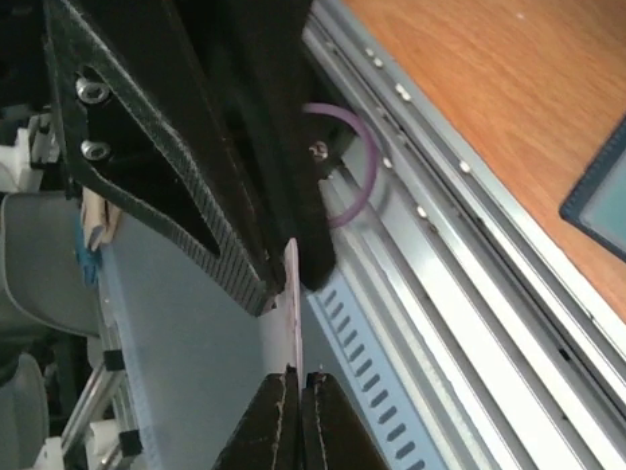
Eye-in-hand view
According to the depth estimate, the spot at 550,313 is 0.26 metres from the camera.
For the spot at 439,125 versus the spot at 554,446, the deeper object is the spot at 439,125.
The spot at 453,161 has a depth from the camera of 0.31 metres.
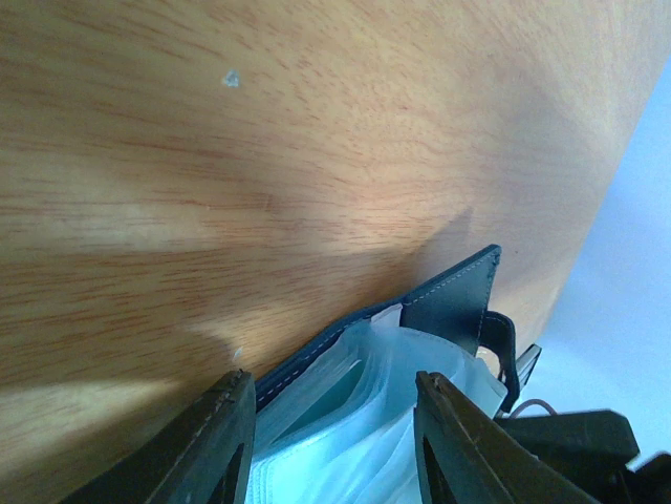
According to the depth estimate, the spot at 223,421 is 0.07 metres from the camera.
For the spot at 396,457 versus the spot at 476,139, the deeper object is the spot at 476,139.
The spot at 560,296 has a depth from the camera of 0.64 metres.
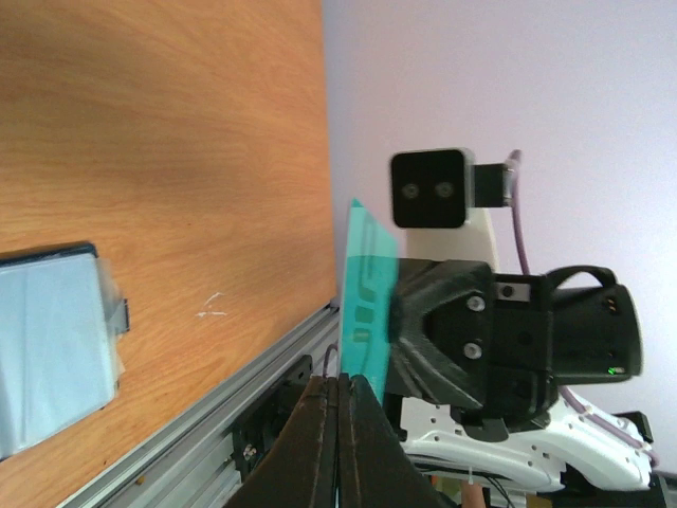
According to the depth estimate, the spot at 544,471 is 0.43 metres from the camera.
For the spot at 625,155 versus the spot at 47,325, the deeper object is the spot at 625,155.
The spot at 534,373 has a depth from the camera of 0.19 metres.
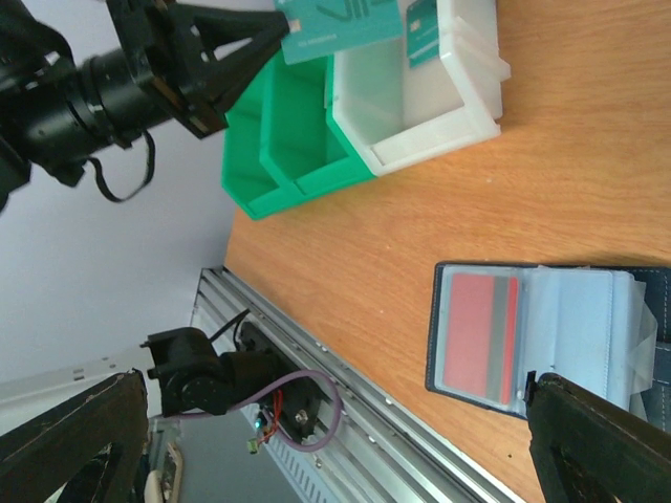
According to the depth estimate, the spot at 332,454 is 0.42 metres from the camera.
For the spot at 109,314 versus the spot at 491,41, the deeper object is the spot at 109,314.
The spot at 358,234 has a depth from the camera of 0.43 metres.
